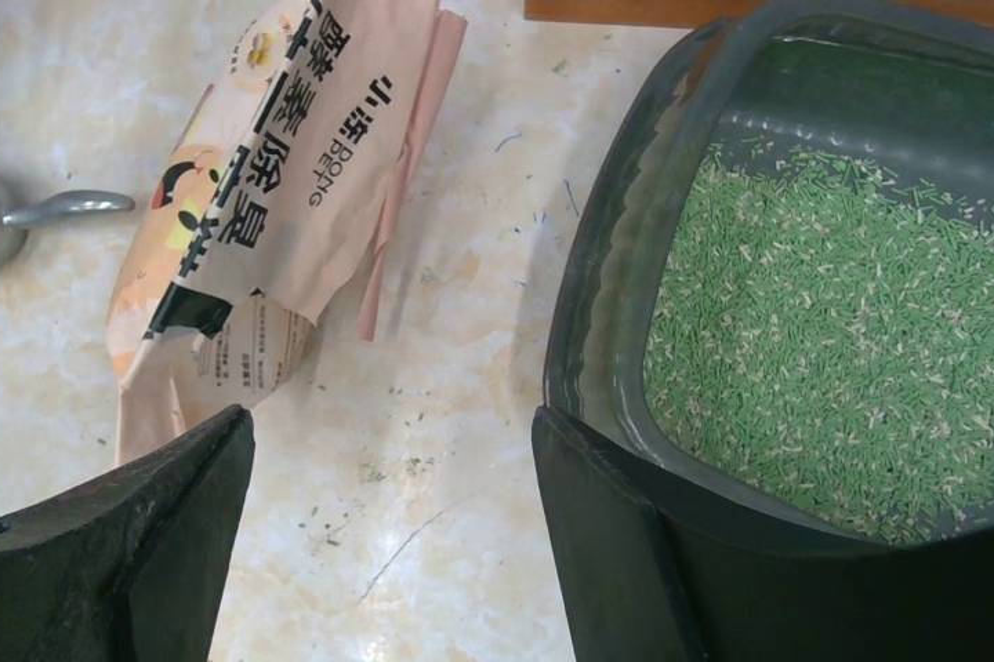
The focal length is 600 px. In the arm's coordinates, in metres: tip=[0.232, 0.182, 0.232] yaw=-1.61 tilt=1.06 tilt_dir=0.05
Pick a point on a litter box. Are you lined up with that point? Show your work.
Litter box: pixel (848, 79)
Where the gripper would land if lowered straight down: (462, 434)
Gap right in the image: about 0.208 m
Gap up in the image: about 0.179 m
Image right, in the arm's axes = (cos(yaw), sin(yaw)) = (cos(-1.61), sin(-1.61)) = (-0.039, -0.999)
Image up, in the arm's axes = (-sin(yaw), cos(yaw)) = (0.999, -0.039)
Move = gap right * image right + gap up * image up = 0.208 * (-0.039, -0.999) + 0.179 * (0.999, -0.039) = (0.171, -0.215) m
Target = tip + move = (0.232, 0.182) + (0.171, -0.215) = (0.403, -0.033) m
Length of the move = sqrt(0.171^2 + (-0.215)^2) = 0.275 m
Lined up (within 0.02 m)? 0.275 >= 0.02, so no
